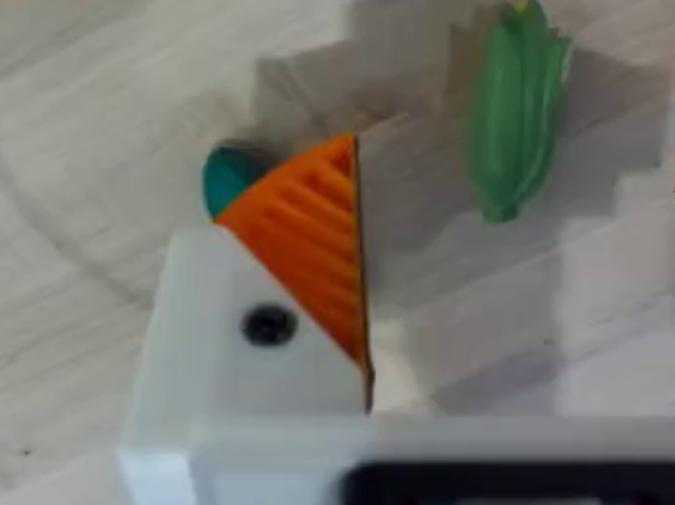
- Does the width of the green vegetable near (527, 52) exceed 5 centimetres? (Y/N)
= N.
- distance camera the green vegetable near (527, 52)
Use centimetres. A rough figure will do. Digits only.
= 29
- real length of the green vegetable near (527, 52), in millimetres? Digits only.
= 97
